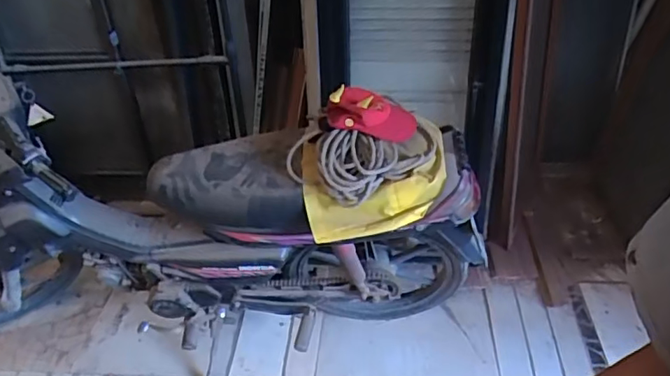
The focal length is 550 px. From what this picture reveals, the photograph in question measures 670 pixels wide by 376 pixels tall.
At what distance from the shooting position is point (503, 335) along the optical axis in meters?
1.787

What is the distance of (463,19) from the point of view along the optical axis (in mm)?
1808

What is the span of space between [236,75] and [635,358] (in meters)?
1.681

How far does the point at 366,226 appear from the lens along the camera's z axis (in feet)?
4.115

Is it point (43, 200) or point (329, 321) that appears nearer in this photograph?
point (43, 200)

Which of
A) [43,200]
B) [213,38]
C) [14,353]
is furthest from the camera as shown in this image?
[213,38]

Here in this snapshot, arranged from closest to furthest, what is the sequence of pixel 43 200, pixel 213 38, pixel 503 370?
pixel 43 200 < pixel 503 370 < pixel 213 38

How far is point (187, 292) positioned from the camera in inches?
64.12

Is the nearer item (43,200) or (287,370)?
(43,200)

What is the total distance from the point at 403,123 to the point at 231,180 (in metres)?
0.431

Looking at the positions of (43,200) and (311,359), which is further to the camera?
(311,359)

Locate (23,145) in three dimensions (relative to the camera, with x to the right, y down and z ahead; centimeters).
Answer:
(-63.2, -8.6, 112.0)

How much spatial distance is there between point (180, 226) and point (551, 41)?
148.0 cm

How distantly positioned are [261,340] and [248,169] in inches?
29.06

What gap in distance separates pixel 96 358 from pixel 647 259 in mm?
1799

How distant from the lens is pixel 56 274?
2052mm

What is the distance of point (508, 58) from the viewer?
180.5cm

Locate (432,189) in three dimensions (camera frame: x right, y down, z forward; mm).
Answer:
(221, 2, 1250)

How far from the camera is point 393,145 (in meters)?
1.276

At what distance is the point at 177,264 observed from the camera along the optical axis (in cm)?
155.3

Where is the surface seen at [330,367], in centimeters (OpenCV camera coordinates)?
(-1.4, 55.7, 171.5)

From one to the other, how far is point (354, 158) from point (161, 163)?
0.507 metres

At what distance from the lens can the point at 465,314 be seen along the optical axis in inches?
71.78
